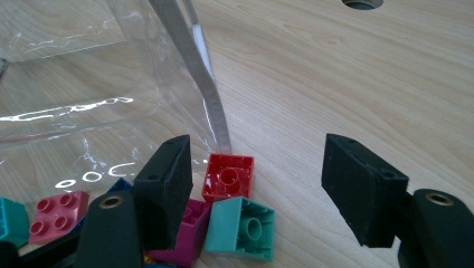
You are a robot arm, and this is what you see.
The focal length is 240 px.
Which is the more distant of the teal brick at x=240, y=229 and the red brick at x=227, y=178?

red brick

